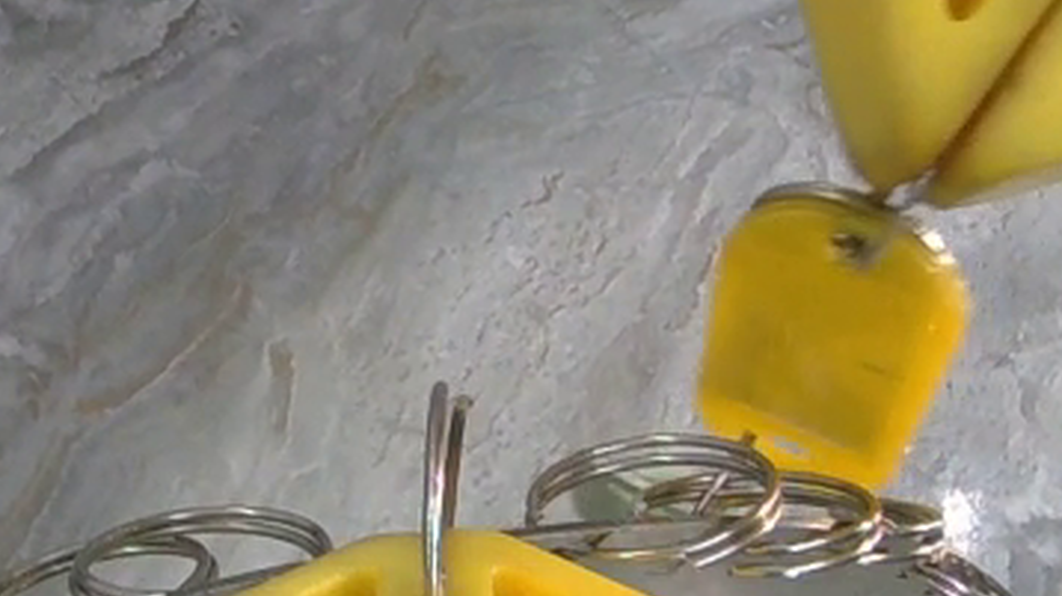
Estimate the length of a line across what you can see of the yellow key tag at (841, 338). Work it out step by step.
Physical span ≈ 2.2 cm
Opposite edges: (713, 275), (939, 387)
Apparent span = √((939 − 713)² + (387 − 275)²) = 252 px
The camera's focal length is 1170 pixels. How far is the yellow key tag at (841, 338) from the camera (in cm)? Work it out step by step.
Depth = focal length × physical span / apparent span = 1170 × 2.2 / 252 = 10.2 cm
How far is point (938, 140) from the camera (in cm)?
8.3
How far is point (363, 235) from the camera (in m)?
0.313
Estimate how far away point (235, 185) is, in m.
0.322
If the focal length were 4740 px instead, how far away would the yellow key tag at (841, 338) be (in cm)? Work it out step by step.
Depth = focal length × physical span / apparent span = 4740 × 2.2 / 252 = 41.4 cm
